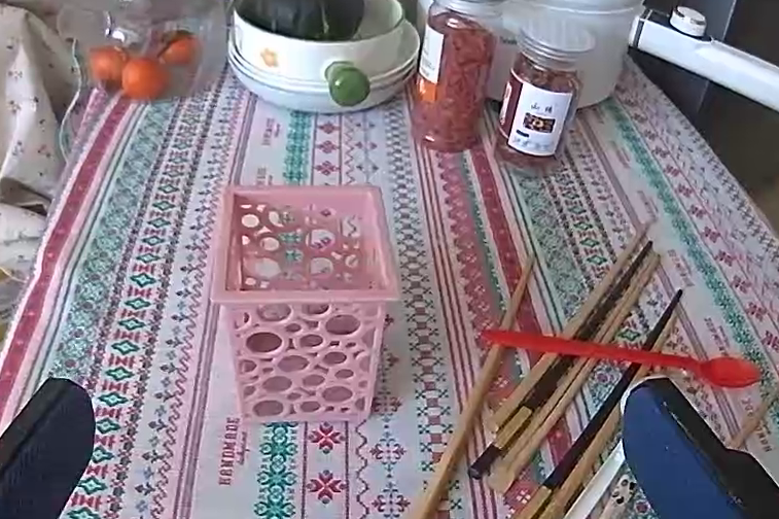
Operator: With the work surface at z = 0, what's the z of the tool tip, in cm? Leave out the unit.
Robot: 18
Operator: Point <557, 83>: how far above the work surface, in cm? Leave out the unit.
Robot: 9
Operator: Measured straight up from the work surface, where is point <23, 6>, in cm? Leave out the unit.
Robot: 7
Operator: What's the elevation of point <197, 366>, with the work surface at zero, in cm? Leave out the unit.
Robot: 0
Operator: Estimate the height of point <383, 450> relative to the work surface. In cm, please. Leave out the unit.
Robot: 0
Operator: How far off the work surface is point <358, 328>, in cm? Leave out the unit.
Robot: 7
